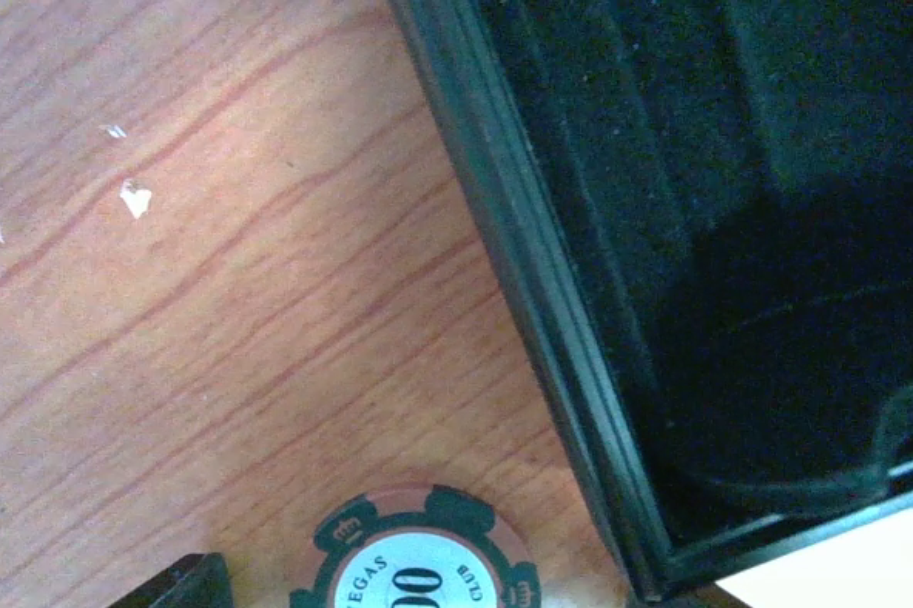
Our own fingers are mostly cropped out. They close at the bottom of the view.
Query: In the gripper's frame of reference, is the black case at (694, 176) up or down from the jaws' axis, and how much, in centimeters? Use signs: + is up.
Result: 6.2
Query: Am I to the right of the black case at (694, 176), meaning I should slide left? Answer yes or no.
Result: No
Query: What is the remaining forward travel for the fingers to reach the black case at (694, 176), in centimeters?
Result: 0.9
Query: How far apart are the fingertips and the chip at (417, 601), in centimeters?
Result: 0.3
